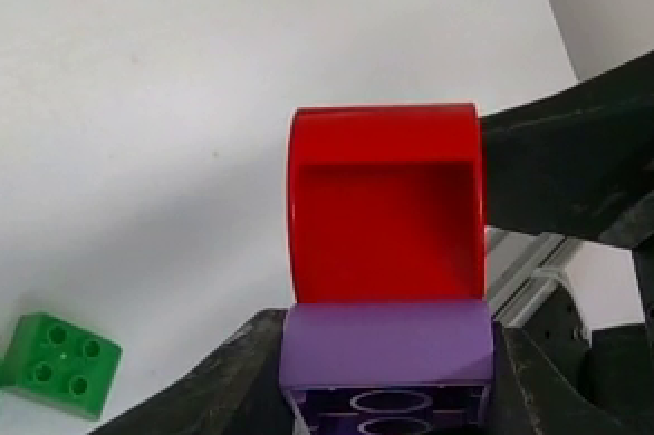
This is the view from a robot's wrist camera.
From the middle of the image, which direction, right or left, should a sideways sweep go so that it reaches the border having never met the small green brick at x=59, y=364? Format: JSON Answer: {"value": "right"}
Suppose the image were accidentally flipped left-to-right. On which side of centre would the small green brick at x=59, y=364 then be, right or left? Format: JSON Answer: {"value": "right"}
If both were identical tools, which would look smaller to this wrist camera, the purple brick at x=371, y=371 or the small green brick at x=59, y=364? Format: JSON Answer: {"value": "the small green brick"}
